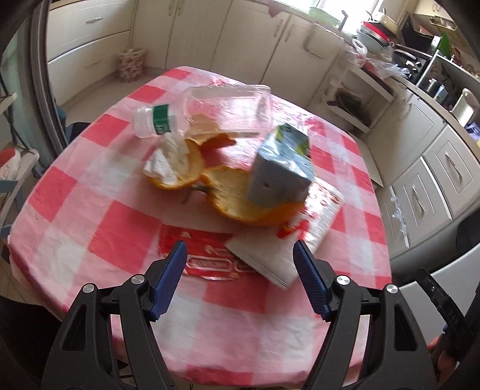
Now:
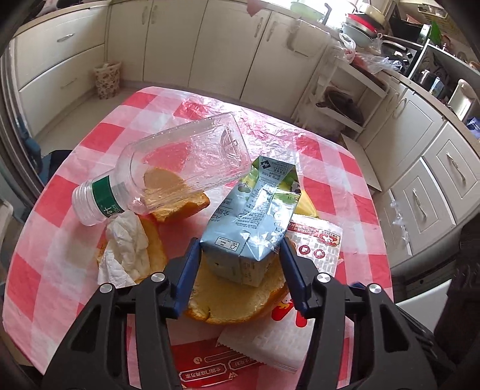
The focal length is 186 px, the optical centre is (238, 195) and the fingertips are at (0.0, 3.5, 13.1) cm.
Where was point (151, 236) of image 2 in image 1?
[192, 149]
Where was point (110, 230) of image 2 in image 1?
[163, 137]
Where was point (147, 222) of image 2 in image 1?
[188, 141]
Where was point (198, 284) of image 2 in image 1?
[224, 189]
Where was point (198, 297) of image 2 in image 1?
[222, 196]
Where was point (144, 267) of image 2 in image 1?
[184, 167]
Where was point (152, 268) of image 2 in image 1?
[190, 170]
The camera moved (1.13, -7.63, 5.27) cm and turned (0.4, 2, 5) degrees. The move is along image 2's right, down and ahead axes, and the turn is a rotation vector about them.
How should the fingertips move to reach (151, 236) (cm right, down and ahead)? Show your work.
In image 1: (192, 149)
Lens distortion: too large to triangulate
Depth ≈ 13.7 cm
Right of the camera ≈ -7.1 cm
Down from the camera ≈ 3.4 cm
From the fingertips = (right, down, depth) - fingertips = (-7.1, 3.4, 13.7) - (0.0, 3.5, 13.1) = (-7.1, -0.1, 0.6) cm
Between the fingers? no
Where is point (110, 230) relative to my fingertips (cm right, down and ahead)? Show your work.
In image 1: (163, 137)
Lens distortion: too large to triangulate
Depth ≈ 11.4 cm
Right of the camera ≈ -9.7 cm
Down from the camera ≈ 2.7 cm
From the fingertips = (right, down, depth) - fingertips = (-9.7, 2.7, 11.4) - (0.0, 3.5, 13.1) = (-9.7, -0.8, -1.7) cm
Between the fingers? no
